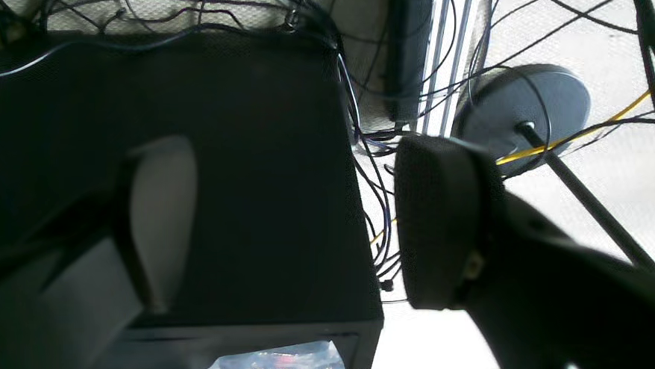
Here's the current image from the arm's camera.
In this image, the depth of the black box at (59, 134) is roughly 33cm.
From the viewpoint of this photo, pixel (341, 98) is 41cm away.
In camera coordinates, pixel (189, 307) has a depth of 24cm.
